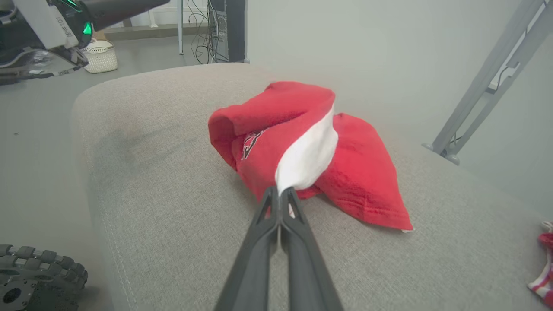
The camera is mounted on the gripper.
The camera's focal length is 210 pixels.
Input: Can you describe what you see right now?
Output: My gripper is at a crumpled red and white cloth on a light grey table, with part of another robot arm at the upper left and a metal frame at the right.
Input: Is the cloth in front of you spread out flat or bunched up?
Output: It is bunched up in a loose heap.
Input: Give the 3D distance separating the spot at pixel (363, 160) and the spot at pixel (438, 128). Reply in plain English.
Output: Estimated: 55.0 cm.
Input: For this image, is the white basket at (100, 56) less than 58 cm away from the camera?
Output: No.
Input: how far the spot at pixel (42, 93) from the white basket at (100, 56)
Reply in plain English.
Output: Straight line: 41.1 cm.
Input: Depth reading at the spot at pixel (439, 299)? Reply in plain English.
Output: I'd estimate 17.9 cm.
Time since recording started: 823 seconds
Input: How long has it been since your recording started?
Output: 823 seconds
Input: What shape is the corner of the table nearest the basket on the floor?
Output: Rounded
